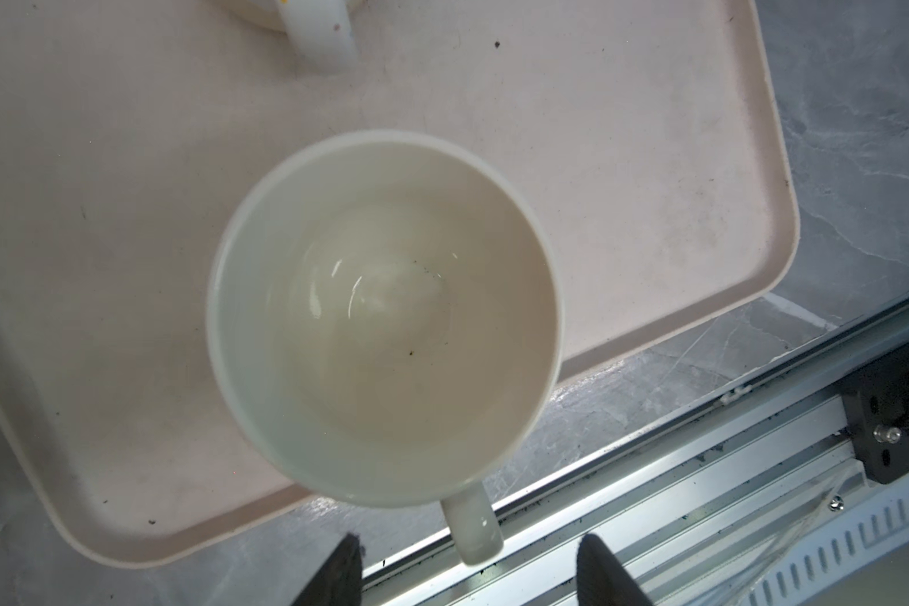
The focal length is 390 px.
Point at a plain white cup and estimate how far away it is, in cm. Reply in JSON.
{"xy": [383, 328], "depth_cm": 18.2}
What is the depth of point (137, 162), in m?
0.166
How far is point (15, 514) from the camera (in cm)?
17.2
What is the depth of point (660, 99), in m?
0.202
